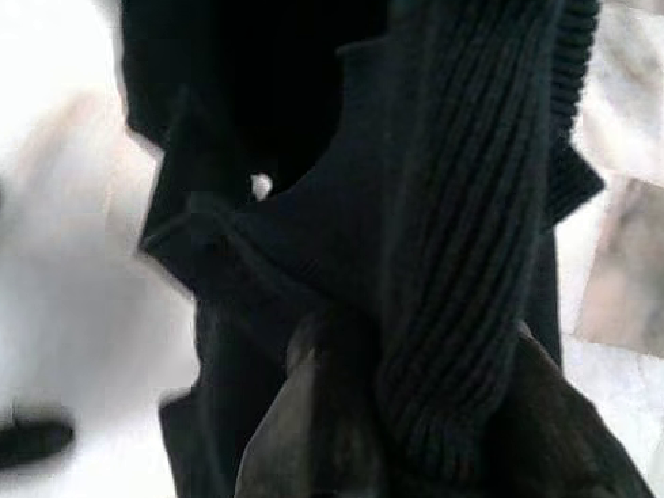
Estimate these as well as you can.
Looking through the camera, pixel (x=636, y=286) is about 92 centimetres away.
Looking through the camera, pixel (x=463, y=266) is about 6 centimetres away.
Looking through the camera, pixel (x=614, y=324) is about 90 centimetres away.
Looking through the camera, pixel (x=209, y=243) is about 12 centimetres away.
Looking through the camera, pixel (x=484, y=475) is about 6 centimetres away.
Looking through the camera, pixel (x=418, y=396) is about 6 centimetres away.
